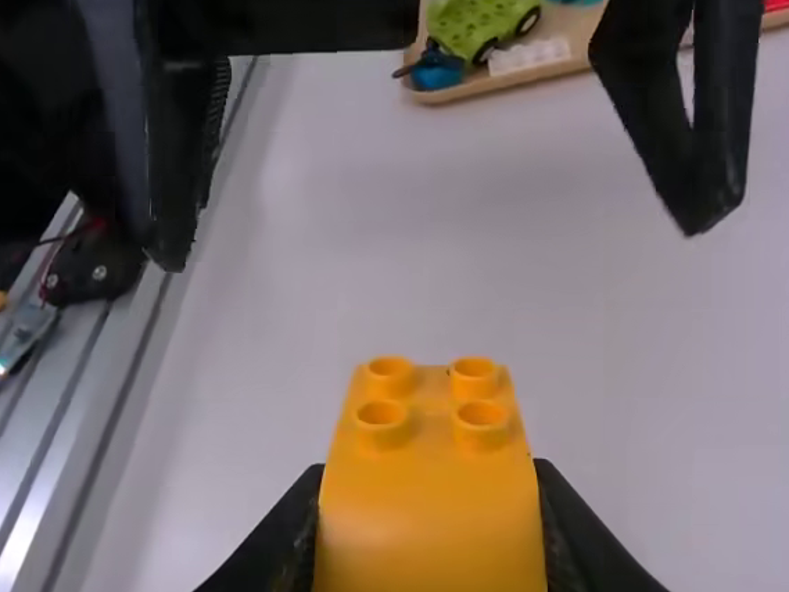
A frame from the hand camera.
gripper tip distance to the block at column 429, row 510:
2 centimetres
